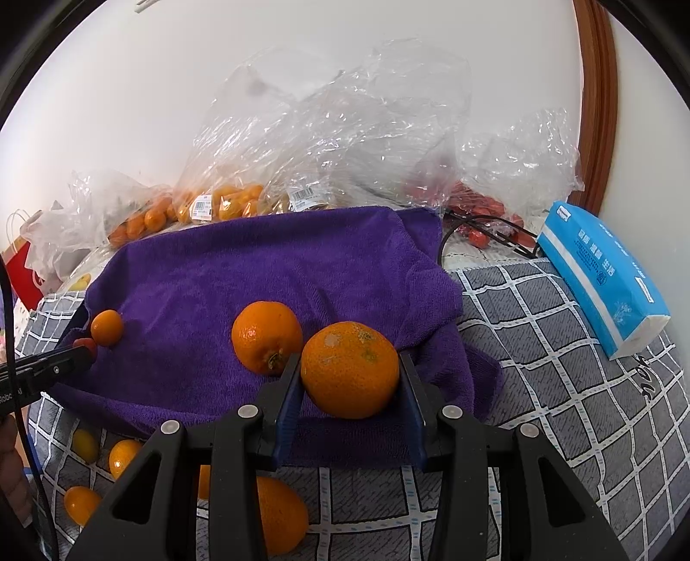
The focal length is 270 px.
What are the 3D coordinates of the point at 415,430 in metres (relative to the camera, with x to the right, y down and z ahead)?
(0.020, 0.043, 0.074)

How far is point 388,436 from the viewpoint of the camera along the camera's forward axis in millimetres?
102

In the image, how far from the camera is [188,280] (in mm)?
230

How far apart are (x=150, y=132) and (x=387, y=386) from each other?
1.820ft

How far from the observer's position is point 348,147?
9.76 inches

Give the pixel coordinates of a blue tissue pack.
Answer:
(604, 276)

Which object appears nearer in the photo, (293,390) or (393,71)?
(293,390)

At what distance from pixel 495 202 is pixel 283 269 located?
0.260 m

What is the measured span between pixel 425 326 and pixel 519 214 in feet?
0.845

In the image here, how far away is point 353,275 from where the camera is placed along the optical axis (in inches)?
8.79

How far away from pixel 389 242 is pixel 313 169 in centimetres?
13.6

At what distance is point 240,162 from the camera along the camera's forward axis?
1.024 ft

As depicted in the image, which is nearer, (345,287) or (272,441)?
(272,441)

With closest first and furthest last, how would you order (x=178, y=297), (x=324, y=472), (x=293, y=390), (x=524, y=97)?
(x=293, y=390) < (x=324, y=472) < (x=178, y=297) < (x=524, y=97)

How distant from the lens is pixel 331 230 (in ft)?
0.834

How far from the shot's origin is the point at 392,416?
0.103m

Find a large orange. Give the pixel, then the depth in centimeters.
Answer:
(349,369), 9.3 centimeters

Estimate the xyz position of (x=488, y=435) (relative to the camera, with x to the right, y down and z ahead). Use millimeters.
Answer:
(43, 44, 66)

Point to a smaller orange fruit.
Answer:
(107, 327)

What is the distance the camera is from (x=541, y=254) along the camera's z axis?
0.762ft
